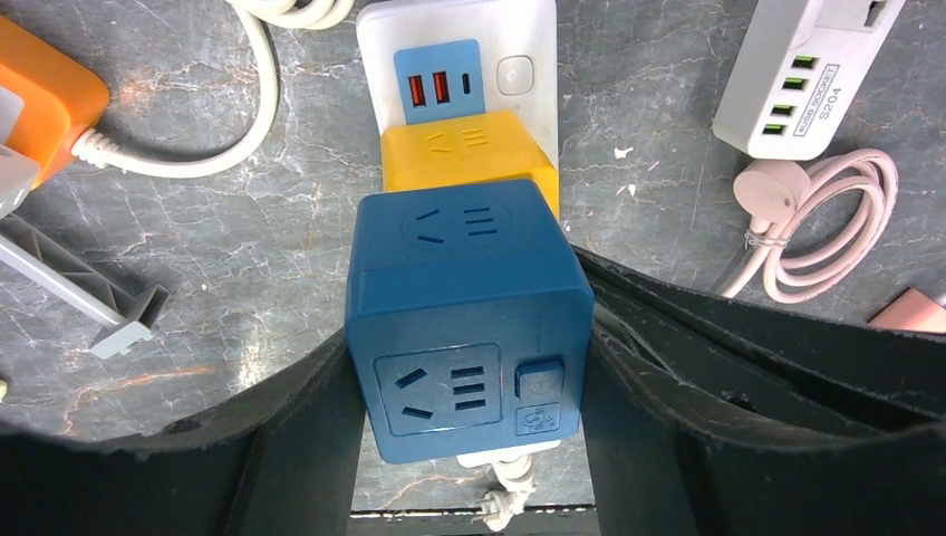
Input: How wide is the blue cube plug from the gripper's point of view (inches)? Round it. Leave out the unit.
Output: 2
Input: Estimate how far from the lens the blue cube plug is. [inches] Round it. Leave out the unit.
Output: 4
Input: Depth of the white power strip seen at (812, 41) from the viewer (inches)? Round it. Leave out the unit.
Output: 8
